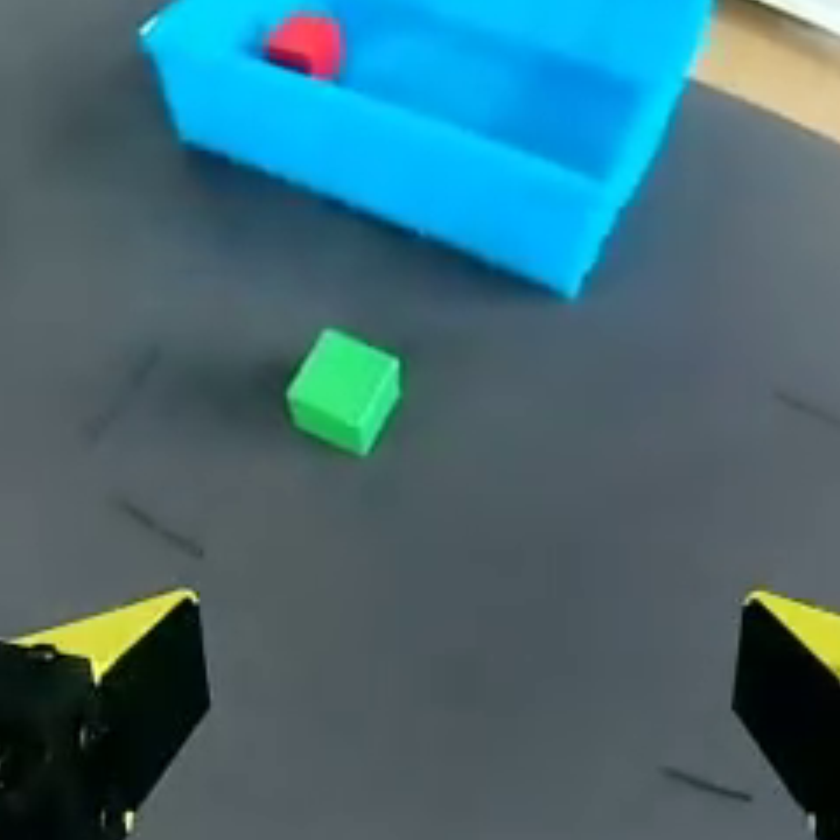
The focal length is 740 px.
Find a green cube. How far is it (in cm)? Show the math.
Pixel: (344, 393)
Edge pixels: (319, 442), (368, 345)
Span in pixels = √((368 - 319)² + (442 - 345)²) = 109 px
Actual span ≈ 4.0 cm
Distance = focal length · actual span / span in pixels = 740 · 4.0 / 109 = 27.2 cm
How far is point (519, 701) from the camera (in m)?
0.234
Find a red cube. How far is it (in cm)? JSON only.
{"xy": [299, 50], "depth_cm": 34.2}
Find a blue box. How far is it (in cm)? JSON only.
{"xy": [435, 180], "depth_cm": 29.0}
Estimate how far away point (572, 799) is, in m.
0.217
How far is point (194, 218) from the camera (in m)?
0.326
